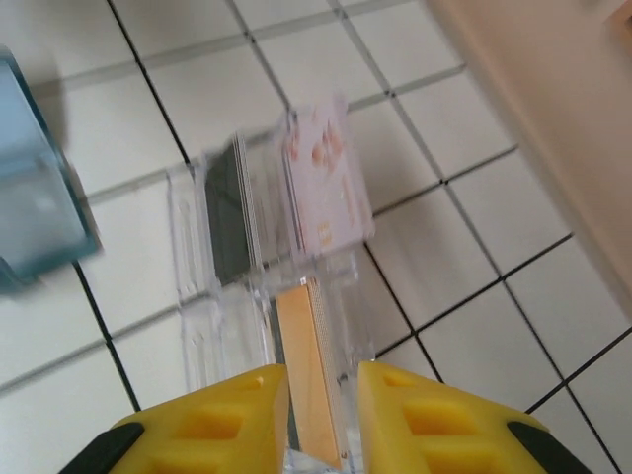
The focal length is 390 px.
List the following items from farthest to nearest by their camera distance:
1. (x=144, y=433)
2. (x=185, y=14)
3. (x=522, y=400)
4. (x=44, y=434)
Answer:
(x=185, y=14) → (x=522, y=400) → (x=44, y=434) → (x=144, y=433)

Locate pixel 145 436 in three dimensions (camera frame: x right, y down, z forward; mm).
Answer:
(-27, 31, 61)

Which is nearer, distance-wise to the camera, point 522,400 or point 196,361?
point 196,361

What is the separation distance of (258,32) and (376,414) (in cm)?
37.1

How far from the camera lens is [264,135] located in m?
0.329

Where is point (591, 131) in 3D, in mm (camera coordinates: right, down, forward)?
(254, -101, 356)

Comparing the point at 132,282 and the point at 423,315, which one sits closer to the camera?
the point at 132,282

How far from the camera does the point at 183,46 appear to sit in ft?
1.102

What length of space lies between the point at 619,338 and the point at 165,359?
1.283ft

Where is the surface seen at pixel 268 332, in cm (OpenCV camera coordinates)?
(-3.4, 6.6, 28.3)

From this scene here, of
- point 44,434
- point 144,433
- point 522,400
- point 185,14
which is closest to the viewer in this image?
point 144,433

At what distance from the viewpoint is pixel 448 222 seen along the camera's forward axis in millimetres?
345

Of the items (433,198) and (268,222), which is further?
(433,198)

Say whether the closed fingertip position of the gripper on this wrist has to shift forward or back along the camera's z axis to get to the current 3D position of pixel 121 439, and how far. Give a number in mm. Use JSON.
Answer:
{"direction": "back", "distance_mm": 33}

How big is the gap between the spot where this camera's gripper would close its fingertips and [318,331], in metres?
0.100

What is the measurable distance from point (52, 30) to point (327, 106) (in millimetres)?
257

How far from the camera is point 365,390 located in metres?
0.081

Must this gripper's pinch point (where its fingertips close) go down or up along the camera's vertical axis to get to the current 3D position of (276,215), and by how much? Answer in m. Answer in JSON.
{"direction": "up", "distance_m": 0.055}

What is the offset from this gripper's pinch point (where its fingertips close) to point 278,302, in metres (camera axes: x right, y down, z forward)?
(-0.023, 0.001, 0.134)

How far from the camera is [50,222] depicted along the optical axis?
0.263 meters

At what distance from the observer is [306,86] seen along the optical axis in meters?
0.353

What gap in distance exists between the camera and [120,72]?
12.46 inches

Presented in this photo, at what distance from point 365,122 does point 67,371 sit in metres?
0.301

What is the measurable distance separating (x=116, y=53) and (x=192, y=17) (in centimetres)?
7.6

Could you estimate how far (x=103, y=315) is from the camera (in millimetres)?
264

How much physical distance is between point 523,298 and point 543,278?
0.030 metres

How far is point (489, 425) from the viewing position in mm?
62
